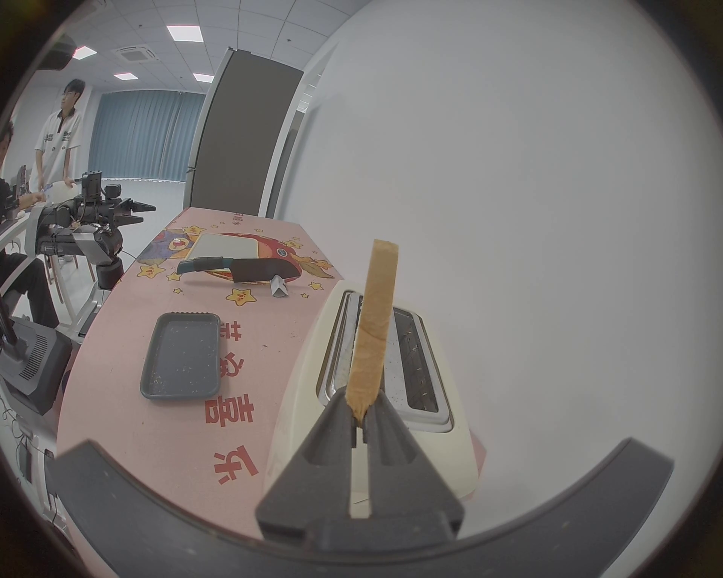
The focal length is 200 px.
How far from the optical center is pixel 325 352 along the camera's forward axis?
0.137 meters

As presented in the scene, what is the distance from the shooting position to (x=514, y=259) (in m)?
0.255

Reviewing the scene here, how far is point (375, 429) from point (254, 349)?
0.954ft

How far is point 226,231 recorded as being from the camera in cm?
61.9

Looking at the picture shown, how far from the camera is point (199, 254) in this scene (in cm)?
41.7

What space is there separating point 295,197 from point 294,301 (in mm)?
994

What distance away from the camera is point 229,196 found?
3.421ft

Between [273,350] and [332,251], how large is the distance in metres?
0.484

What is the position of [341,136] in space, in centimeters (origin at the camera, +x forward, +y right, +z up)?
(72.1, -8.7, 66.7)

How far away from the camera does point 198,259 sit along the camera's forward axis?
32.5 cm

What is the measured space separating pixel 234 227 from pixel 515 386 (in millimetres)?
963

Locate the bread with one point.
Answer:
(375, 323)

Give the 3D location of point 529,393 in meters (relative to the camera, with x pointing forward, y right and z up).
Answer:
(0.220, 0.259, -0.161)

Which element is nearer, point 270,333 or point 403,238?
point 270,333

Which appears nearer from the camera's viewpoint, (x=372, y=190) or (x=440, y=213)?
(x=440, y=213)

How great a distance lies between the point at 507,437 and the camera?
0.230m

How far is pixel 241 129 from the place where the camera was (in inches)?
33.12

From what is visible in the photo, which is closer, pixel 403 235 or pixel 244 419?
pixel 244 419
